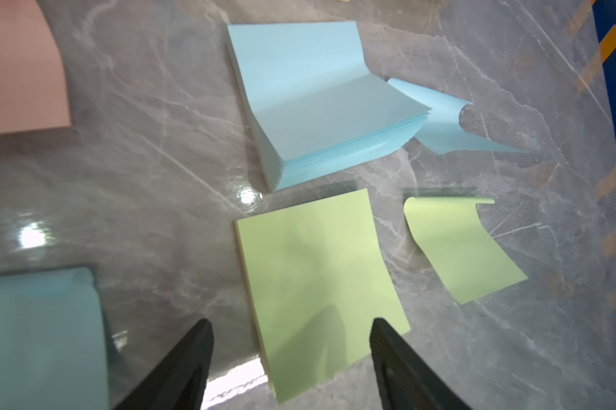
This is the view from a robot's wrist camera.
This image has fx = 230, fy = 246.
What advance is still needed to bring the fingertips level with the curled green page in inches? Tell me briefly.
The curled green page: 2.5 inches.
Tell me whether the curled green page is left or right of the end effector. Tell me briefly.
Right, judging by the image.
